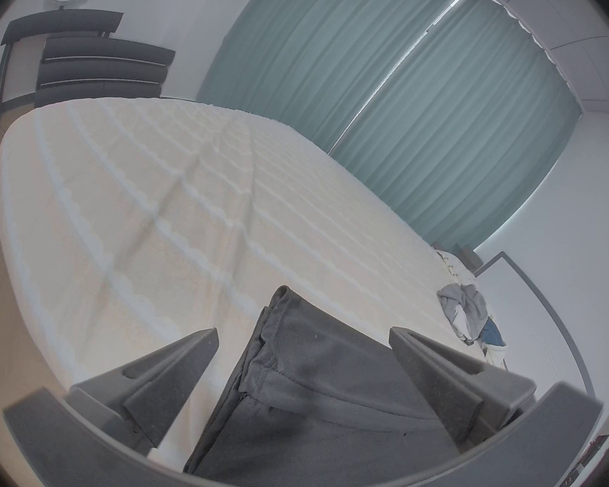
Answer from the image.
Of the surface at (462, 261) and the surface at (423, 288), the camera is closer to the surface at (423, 288).
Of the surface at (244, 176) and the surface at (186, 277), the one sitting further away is the surface at (244, 176).
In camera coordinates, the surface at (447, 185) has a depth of 4 feet.
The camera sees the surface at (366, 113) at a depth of 4 feet.
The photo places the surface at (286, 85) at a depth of 4 feet.
